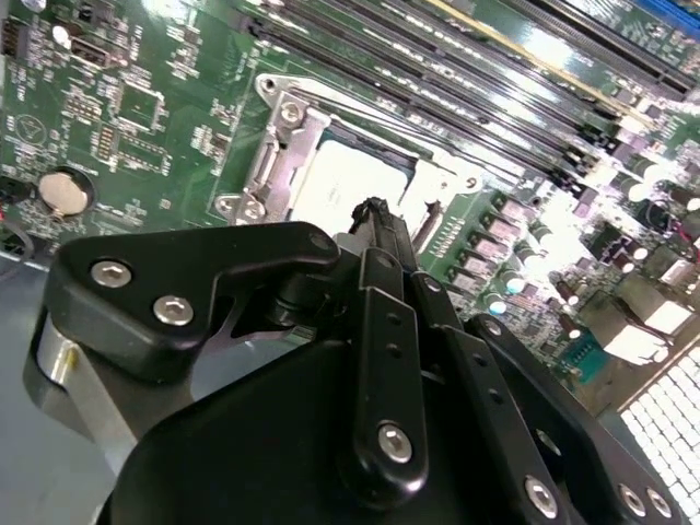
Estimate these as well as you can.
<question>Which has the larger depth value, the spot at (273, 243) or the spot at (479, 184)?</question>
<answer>The spot at (479, 184)</answer>
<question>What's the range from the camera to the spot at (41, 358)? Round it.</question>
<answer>Around 8 cm</answer>
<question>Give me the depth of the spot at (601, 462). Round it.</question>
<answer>Around 9 cm</answer>
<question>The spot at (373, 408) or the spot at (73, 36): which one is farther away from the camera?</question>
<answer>The spot at (73, 36)</answer>
